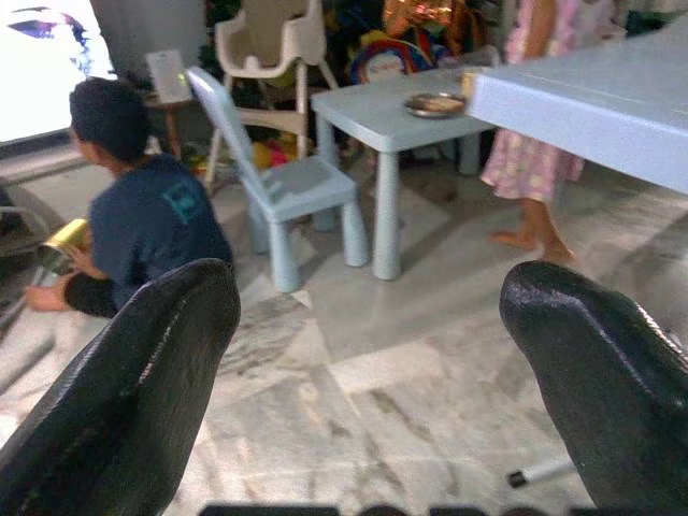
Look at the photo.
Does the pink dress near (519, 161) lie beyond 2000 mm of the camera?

No

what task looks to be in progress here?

No clear task is visible; the open gripper is just facing a room with two people in it.

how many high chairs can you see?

There is one high chair, at the back.

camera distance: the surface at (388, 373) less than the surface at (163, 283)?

No

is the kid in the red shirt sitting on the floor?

Yes, but the shirt is dark blue.

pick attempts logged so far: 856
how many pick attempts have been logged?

856 pick attempts have been logged so far.

